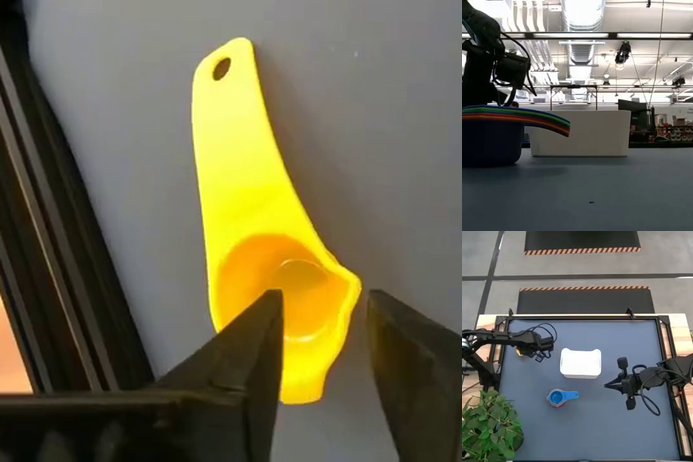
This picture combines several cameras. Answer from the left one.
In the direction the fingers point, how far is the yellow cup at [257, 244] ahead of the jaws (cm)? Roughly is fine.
4 centimetres

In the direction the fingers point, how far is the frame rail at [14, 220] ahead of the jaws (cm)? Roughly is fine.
14 centimetres

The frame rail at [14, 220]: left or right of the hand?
left

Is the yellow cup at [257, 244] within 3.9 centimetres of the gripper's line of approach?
yes

